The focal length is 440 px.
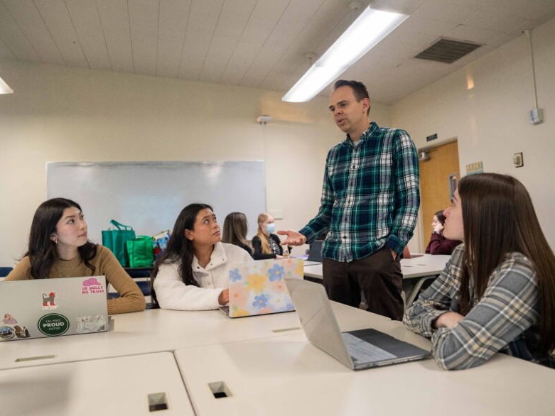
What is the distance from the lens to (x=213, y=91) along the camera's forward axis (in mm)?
5940

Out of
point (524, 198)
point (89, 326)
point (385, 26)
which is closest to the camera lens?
point (524, 198)

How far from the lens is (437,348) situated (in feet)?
3.21

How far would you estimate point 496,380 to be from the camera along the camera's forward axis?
0.88m

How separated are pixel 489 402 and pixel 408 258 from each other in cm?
314

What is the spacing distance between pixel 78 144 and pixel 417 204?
468 centimetres

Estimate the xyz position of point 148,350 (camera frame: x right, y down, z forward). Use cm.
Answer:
(-36, 40, 122)

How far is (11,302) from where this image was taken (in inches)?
55.3

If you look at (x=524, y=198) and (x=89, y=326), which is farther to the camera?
(x=89, y=326)

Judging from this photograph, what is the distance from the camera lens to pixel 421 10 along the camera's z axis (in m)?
3.86

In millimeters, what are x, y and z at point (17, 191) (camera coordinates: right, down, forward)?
(-3107, -199, 5195)

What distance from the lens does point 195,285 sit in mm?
2057

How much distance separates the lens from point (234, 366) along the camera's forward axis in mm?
1038

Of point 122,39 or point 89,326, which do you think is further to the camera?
point 122,39

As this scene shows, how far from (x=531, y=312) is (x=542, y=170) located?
3849 mm

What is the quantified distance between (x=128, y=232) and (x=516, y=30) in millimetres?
4342

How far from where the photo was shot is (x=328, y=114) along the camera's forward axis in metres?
6.43

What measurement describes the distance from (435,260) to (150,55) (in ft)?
12.4

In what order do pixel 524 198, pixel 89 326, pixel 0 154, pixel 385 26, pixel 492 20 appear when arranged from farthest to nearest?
pixel 0 154
pixel 492 20
pixel 385 26
pixel 89 326
pixel 524 198

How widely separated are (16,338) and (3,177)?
4546 mm

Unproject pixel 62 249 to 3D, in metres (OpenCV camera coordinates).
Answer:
(-0.99, 0.19, 2.00)

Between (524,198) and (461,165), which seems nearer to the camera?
(524,198)

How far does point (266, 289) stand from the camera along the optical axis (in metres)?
1.62
